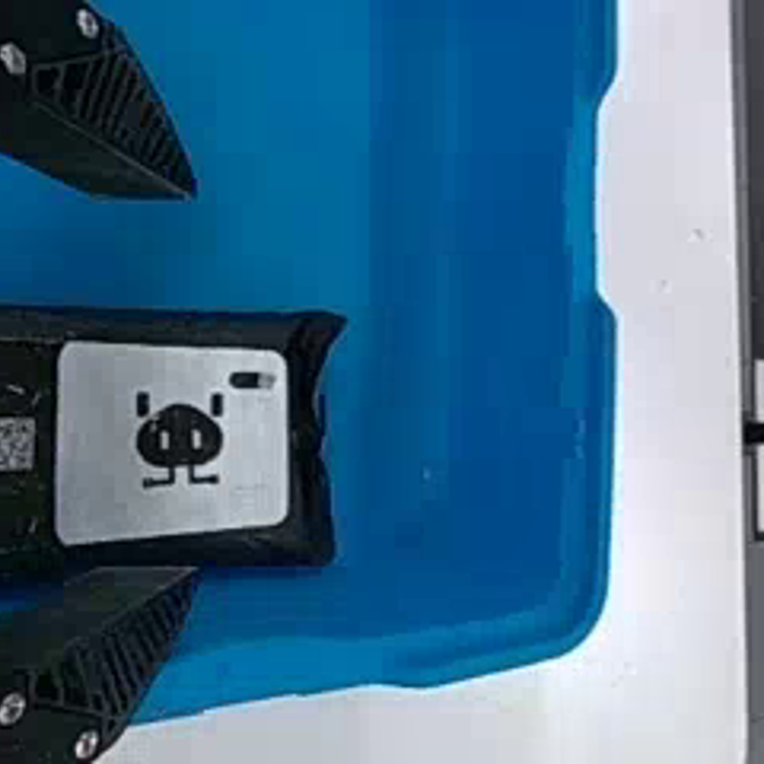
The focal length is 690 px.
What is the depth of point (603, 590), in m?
0.235
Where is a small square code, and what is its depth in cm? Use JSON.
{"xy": [4, 437], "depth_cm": 18.4}
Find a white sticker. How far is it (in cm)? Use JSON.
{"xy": [173, 412], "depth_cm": 20.8}
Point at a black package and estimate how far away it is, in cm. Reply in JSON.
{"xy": [113, 431], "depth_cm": 19.8}
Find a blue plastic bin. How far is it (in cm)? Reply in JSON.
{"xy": [389, 119], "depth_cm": 28.3}
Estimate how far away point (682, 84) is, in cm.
38.8
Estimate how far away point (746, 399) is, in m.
1.629
